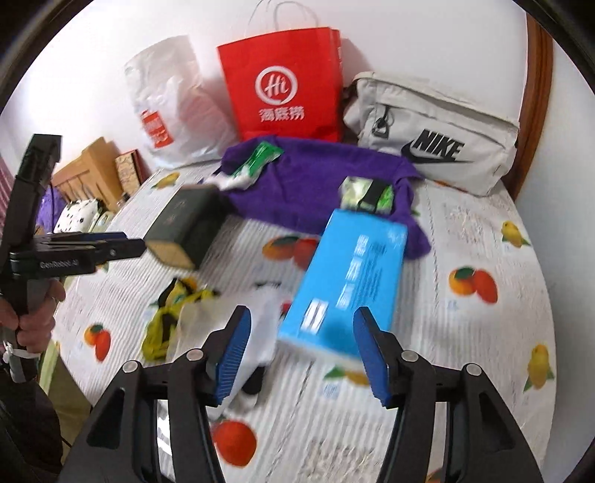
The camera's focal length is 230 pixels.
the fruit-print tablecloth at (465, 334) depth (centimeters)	19.8
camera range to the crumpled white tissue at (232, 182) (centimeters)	36.2
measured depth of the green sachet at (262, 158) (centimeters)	42.2
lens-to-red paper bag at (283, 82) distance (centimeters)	34.7
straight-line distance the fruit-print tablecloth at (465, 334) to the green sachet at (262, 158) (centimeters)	44.4
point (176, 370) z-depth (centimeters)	6.4
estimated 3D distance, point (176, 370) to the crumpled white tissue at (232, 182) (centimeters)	34.6
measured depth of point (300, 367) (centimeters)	20.4
